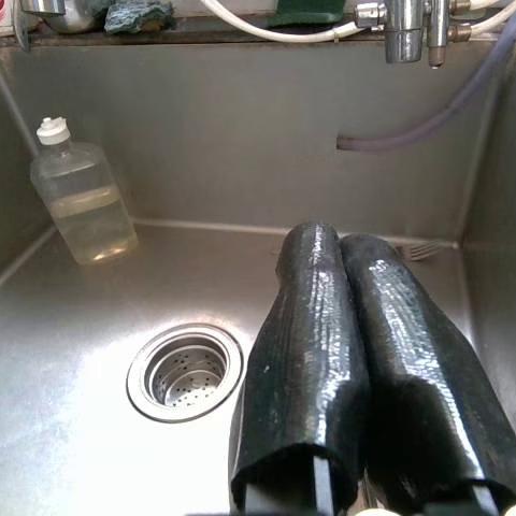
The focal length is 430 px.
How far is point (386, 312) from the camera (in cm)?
6.4
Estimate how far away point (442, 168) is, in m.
0.440
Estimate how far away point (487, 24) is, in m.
0.265
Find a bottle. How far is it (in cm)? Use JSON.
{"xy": [79, 196], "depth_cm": 46.8}
